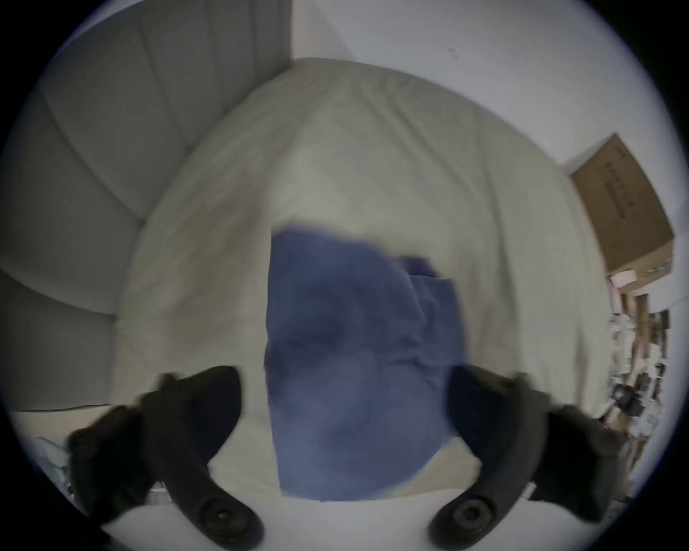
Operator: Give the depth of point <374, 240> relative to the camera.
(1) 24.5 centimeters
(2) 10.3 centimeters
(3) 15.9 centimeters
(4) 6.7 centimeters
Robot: 1
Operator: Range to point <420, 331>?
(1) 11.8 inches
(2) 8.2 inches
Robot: 2
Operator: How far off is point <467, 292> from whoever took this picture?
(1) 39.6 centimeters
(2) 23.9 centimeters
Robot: 2
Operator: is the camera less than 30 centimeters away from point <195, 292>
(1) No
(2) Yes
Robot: 2
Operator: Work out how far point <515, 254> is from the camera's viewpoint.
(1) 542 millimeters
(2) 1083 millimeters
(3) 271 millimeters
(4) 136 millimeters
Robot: 3
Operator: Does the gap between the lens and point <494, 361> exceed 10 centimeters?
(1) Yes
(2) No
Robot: 1
